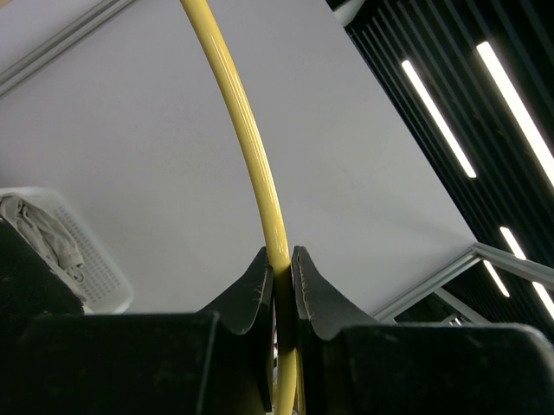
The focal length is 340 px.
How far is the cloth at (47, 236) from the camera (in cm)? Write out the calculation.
Physical size ≈ 23.0 cm
Endpoints: (7, 193), (82, 274)
Size in the image = √((82 - 7)² + (274 - 193)²) = 110 px
Depth = focal length × physical size / size in the image = 340 × 23.0 / 110 = 71.1 cm
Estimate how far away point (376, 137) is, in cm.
86.3
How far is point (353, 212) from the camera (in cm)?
88.5
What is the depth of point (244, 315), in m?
0.07
